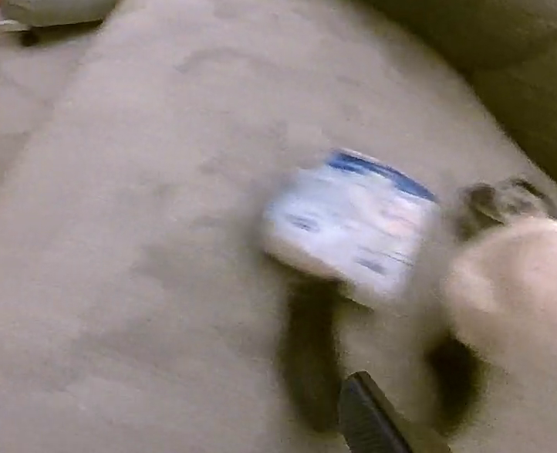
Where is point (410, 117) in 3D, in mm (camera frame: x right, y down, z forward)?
(82, -65, 276)

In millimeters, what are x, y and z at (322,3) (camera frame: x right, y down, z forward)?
(47, -192, 382)

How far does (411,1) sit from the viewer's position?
1.114ft

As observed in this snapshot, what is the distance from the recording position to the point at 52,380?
0.459ft

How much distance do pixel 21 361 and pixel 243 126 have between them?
160 millimetres

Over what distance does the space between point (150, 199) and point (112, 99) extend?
91mm

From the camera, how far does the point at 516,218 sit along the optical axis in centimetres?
20.6

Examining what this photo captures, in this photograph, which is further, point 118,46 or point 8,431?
point 118,46

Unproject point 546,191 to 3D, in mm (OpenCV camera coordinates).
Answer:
(165, -22, 255)

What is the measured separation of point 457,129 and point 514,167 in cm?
4.2

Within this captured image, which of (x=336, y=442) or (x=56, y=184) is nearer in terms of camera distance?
(x=336, y=442)

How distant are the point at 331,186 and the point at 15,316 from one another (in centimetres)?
13.8

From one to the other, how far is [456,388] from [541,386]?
45 millimetres

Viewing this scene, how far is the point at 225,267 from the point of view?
182mm

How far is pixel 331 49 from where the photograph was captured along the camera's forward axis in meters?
0.32

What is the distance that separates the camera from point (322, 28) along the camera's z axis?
345 mm

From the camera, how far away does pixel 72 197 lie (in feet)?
0.65

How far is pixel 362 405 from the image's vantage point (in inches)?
4.02

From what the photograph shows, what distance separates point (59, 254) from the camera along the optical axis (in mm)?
177

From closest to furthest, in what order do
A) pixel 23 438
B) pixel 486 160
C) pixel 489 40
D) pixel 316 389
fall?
pixel 23 438 → pixel 316 389 → pixel 486 160 → pixel 489 40

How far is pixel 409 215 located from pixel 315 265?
5.2 cm

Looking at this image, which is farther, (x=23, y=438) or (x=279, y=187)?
(x=279, y=187)

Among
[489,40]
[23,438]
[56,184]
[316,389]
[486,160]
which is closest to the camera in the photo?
[23,438]
